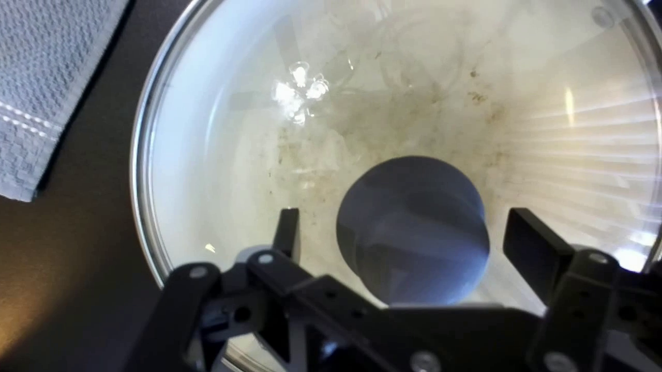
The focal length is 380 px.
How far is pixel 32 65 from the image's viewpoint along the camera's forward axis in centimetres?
23.6

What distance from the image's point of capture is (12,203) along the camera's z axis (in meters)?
0.269

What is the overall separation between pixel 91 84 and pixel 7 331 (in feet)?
0.704

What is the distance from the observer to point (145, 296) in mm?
289

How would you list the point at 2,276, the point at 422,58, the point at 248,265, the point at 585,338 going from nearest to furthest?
1. the point at 585,338
2. the point at 248,265
3. the point at 422,58
4. the point at 2,276

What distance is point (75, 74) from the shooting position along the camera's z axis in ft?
0.783

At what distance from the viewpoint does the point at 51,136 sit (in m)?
0.252

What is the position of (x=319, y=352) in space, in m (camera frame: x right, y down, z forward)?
(-0.004, 0.045, 0.103)

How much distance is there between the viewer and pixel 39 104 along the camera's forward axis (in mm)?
243

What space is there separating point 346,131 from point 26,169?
218 millimetres

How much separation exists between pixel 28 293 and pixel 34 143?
0.122 m

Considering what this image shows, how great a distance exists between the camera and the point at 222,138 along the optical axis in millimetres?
244

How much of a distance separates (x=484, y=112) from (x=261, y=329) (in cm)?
20.2

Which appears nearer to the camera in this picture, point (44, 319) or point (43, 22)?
point (43, 22)

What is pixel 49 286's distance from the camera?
28.9 centimetres

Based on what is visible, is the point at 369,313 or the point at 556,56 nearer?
the point at 369,313

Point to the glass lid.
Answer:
[232, 129]

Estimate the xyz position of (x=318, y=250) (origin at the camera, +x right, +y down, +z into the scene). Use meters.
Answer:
(-0.010, 0.044, 0.259)
